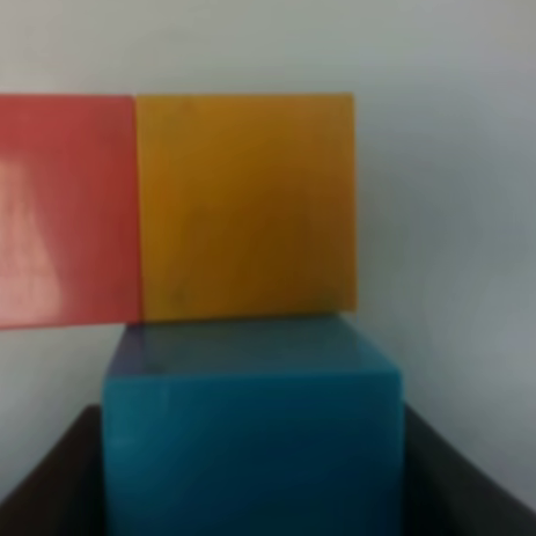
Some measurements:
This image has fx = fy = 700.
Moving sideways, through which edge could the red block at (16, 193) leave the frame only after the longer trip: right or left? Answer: right
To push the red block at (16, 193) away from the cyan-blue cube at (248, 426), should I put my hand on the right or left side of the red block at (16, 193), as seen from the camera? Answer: right
